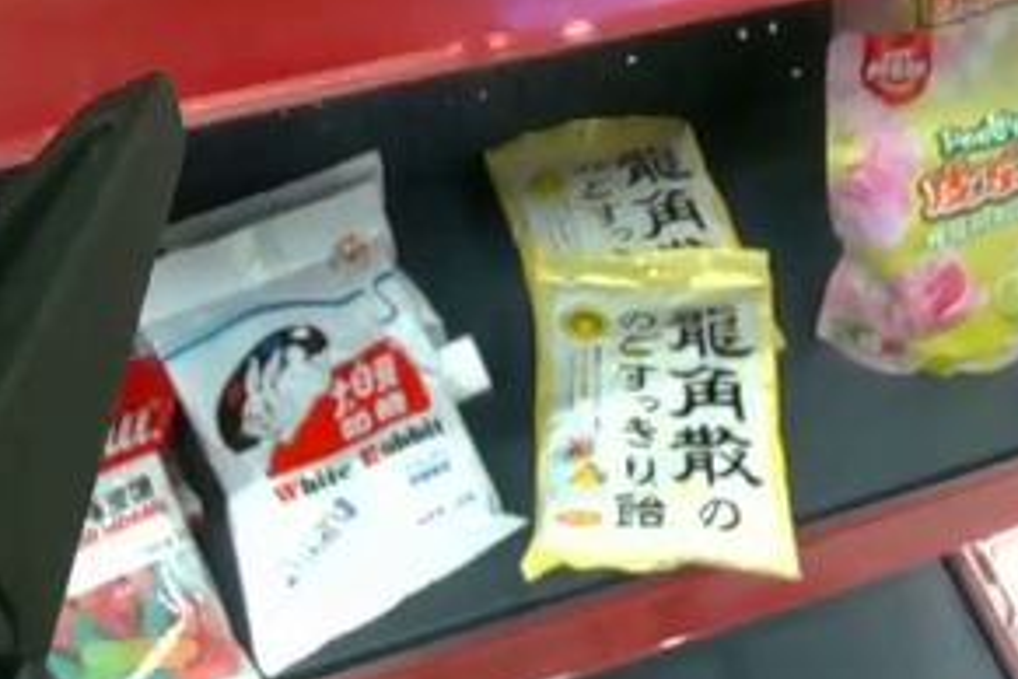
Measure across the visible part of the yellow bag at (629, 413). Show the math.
Actual span ≈ 12.5 cm
Edge pixels: (538, 415), (779, 412)
Apparent span = √((779 - 538)² + (415 - 412)²) = 241 px
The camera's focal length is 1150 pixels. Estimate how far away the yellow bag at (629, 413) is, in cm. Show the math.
Depth = focal length · actual span / apparent span = 1150 · 12.5 / 241 = 59.6 cm
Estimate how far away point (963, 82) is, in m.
0.548
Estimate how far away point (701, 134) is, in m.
0.754
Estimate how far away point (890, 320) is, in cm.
61.3
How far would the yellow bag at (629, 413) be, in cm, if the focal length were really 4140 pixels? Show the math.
Depth = focal length · actual span / apparent span = 4140 · 12.5 / 241 = 214.7 cm
